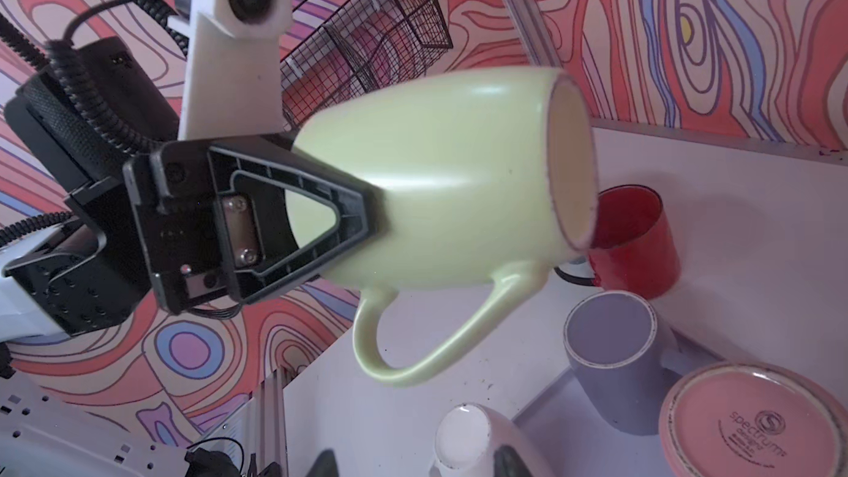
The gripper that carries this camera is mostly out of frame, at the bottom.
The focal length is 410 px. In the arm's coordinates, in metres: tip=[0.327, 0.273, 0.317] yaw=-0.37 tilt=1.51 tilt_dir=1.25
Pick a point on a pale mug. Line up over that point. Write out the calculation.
Pale mug: at (471, 147)
Going straight down, the gripper lands: below the image
Gap right in the image ≈ 0.042 m
Gap up in the image ≈ 0.068 m
Image right, in the arm's axes = (cos(yaw), sin(yaw)) = (cos(-0.37), sin(-0.37)) = (0.932, -0.362)
Image up, in the arm's axes = (-sin(yaw), cos(yaw)) = (0.362, 0.932)
Move = gap right × image right + gap up × image up = 0.042 × (0.932, -0.362) + 0.068 × (0.362, 0.932) = (0.064, 0.048) m
Target = tip + move = (0.327, 0.273) + (0.064, 0.048) = (0.391, 0.321) m
Distance to move = √(0.064² + 0.048²) = 0.080 m
Lined up before moving (within 0.02 m)? 0.080 ≥ 0.02, so no
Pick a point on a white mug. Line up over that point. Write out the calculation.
White mug: at (475, 430)
Going straight down, the gripper lands: below the image
Gap right in the image ≈ -0.059 m
Gap up in the image ≈ 0.148 m
Image right, in the arm's axes = (cos(yaw), sin(yaw)) = (cos(-0.37), sin(-0.37)) = (0.932, -0.362)
Image up, in the arm's axes = (-sin(yaw), cos(yaw)) = (0.362, 0.932)
Move = gap right × image right + gap up × image up = -0.059 × (0.932, -0.362) + 0.148 × (0.362, 0.932) = (-0.001, 0.159) m
Target = tip + move = (0.327, 0.273) + (-0.001, 0.159) = (0.326, 0.432) m
Distance to move = √((-0.001)² + 0.159²) = 0.159 m
Lined up before moving (within 0.02 m)? 0.159 ≥ 0.02, so no
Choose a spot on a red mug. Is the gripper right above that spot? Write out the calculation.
Red mug: at (634, 259)
Going straight down, the gripper lands: below the image
Gap right in the image ≈ 0.119 m
Gap up in the image ≈ 0.278 m
Image right, in the arm's axes = (cos(yaw), sin(yaw)) = (cos(-0.37), sin(-0.37)) = (0.932, -0.362)
Image up, in the arm's axes = (-sin(yaw), cos(yaw)) = (0.362, 0.932)
Move = gap right × image right + gap up × image up = 0.119 × (0.932, -0.362) + 0.278 × (0.362, 0.932) = (0.212, 0.216) m
Target = tip + move = (0.327, 0.273) + (0.212, 0.216) = (0.539, 0.489) m
Distance to move = √(0.212² + 0.216²) = 0.303 m
Lined up (within 0.02 m)? 0.303 ≥ 0.02, so no
